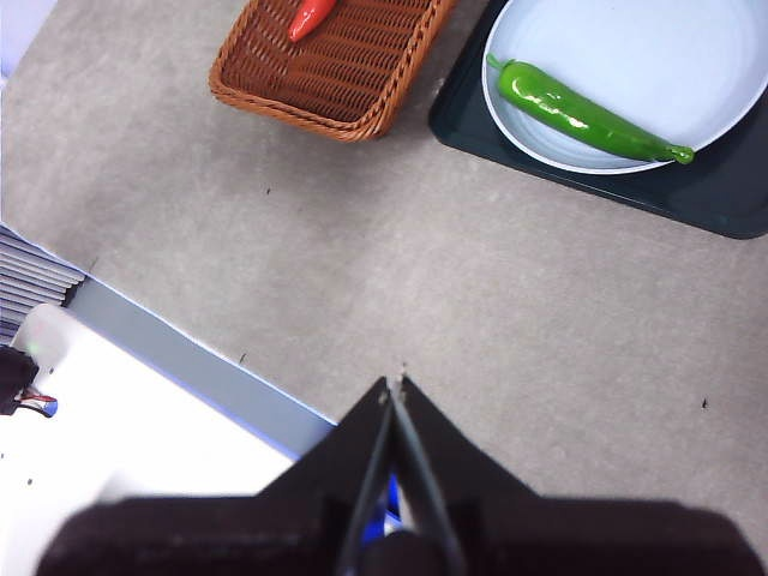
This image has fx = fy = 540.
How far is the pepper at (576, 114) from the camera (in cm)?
39.4
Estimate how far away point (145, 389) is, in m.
0.49
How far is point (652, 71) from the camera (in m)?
0.40
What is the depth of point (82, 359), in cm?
52.7
